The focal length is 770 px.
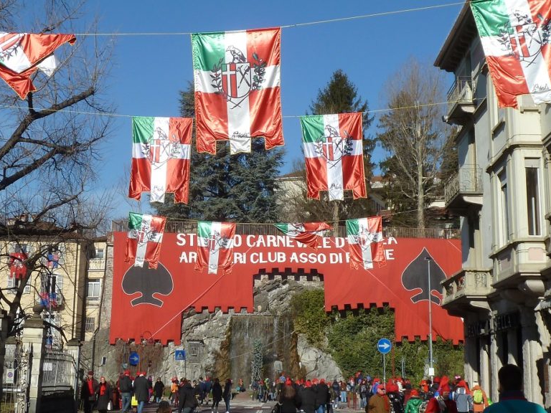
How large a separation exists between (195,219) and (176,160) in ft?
116

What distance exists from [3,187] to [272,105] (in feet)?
28.4

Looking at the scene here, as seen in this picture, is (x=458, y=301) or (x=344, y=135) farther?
(x=458, y=301)

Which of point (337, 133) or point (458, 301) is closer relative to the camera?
point (337, 133)

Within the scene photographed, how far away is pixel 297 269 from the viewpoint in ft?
143

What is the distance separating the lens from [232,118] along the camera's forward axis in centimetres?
1773

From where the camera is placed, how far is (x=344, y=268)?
1707 inches

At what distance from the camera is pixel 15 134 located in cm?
2147

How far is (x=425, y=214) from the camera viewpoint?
57714mm

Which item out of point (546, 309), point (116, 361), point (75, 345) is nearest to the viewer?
point (546, 309)

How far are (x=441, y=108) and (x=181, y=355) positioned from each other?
92.9ft

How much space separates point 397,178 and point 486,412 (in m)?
54.3

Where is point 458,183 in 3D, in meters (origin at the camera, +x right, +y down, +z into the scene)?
(6.66, -0.83, 28.52)

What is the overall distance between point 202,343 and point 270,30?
35.7 meters

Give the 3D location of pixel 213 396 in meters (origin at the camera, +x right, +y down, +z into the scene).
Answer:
(-2.56, 7.84, 31.93)

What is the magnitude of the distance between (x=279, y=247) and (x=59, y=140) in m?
22.8

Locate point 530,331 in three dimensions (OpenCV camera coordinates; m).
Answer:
(7.46, 3.66, 22.93)

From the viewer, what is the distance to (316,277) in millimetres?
49271

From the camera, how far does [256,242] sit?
1710 inches

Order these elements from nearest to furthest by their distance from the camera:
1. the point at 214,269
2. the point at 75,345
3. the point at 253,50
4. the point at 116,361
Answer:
the point at 253,50, the point at 75,345, the point at 214,269, the point at 116,361

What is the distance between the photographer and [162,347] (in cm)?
5078

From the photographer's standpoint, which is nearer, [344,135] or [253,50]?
[253,50]

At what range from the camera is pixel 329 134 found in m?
21.6
